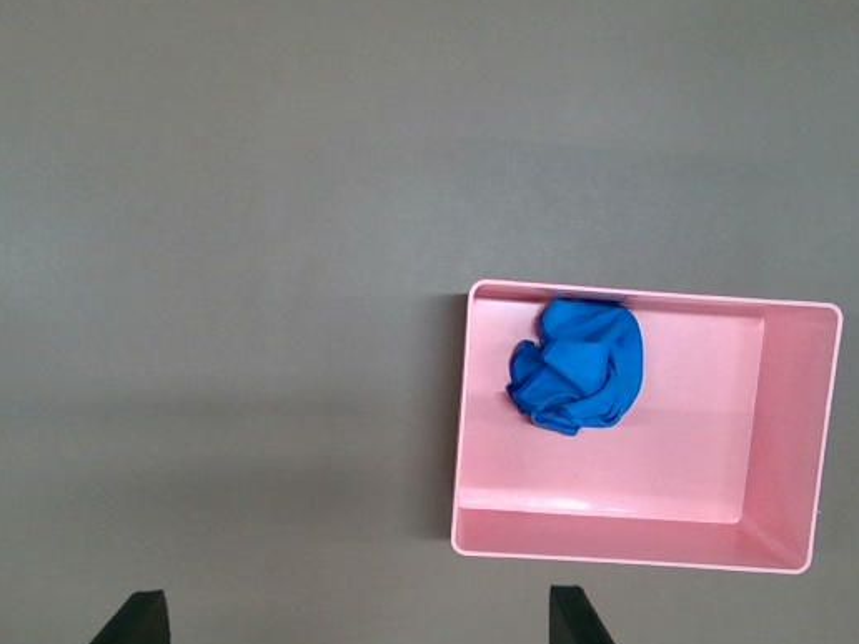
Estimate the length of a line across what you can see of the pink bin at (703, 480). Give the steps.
True size ≈ 33.1 cm
Opposite edges: (461, 416), (825, 441)
Apparent size = √((825 − 461)² + (441 − 416)²) = 365 px
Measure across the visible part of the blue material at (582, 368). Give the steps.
True size ≈ 12.6 cm
Opposite edges: (511, 364), (641, 372)
Apparent size = √((641 − 511)² + (372 − 364)²) = 130 px
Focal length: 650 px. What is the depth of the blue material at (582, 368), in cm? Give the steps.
Depth = focal length × true size ÷ apparent size = 650 × 12.6 ÷ 130 = 63.0 cm
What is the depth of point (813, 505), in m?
0.575
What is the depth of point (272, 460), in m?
0.667
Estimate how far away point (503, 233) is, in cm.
64.2
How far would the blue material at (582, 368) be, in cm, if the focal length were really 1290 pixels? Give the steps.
Depth = focal length × true size ÷ apparent size = 1290 × 12.6 ÷ 130 = 125.0 cm
